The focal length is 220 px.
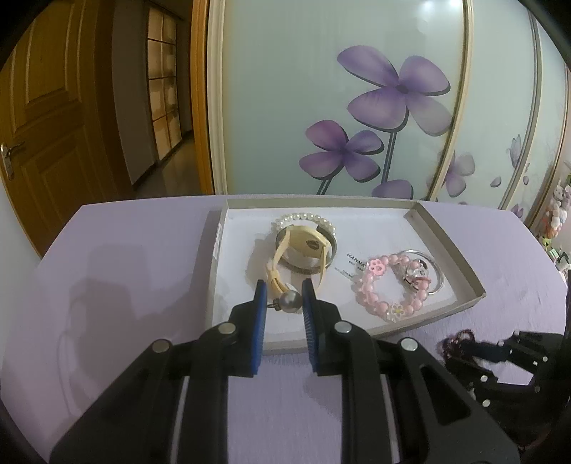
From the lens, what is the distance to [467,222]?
1.084ft

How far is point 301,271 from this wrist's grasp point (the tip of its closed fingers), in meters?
0.094

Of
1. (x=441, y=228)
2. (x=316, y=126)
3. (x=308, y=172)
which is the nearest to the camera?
(x=441, y=228)

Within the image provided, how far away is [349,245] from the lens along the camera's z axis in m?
0.260

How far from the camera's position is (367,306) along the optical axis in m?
0.195

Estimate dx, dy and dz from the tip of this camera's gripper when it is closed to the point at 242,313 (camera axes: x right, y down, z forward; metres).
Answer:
(-0.019, 0.001, -0.038)

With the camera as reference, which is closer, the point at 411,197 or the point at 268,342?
the point at 268,342

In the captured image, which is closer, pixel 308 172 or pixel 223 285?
pixel 223 285

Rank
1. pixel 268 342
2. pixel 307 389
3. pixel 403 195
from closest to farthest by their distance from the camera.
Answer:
1. pixel 307 389
2. pixel 268 342
3. pixel 403 195

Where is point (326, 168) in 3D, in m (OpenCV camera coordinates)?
(0.132, -0.207, 0.671)

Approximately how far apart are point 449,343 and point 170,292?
29.1cm

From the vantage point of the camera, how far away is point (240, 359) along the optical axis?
6.8cm

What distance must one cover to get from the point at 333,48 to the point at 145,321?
26.91 inches

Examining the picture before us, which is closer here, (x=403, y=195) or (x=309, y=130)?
(x=309, y=130)

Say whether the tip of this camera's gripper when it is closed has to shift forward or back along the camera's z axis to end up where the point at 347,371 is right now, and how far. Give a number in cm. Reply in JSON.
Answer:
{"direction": "back", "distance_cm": 7.2}

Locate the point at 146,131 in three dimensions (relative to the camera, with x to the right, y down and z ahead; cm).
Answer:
(-144.9, -106.2, 178.6)

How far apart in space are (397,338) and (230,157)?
2.029 ft

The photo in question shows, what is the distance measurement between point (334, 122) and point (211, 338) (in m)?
0.640

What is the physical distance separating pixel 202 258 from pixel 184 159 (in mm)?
2631

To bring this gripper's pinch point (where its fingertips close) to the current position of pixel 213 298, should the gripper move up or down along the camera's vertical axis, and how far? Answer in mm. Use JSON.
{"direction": "down", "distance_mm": 23}

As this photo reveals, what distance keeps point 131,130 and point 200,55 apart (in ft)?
5.495

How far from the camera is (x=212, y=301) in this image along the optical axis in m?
0.174

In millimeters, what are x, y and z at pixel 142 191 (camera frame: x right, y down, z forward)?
(-1379, -401, 1781)

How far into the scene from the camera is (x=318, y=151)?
0.632 m

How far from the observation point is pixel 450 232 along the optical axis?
29.9 centimetres

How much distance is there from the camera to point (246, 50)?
1.358 ft

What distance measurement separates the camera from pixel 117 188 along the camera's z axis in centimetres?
126.2
